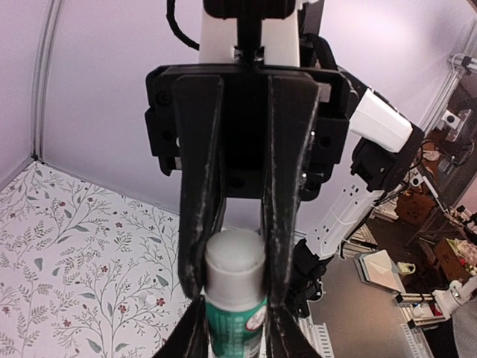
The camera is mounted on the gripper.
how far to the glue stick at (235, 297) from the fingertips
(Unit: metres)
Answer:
0.040 metres
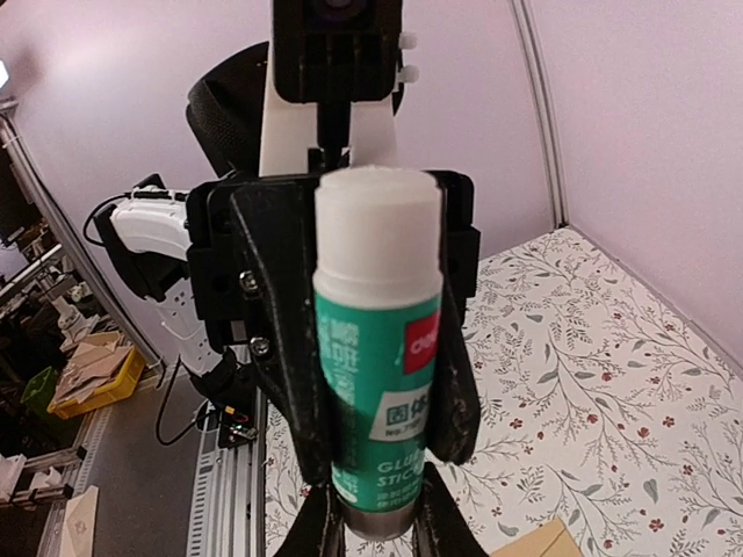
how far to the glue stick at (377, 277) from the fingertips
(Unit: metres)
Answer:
0.067 metres
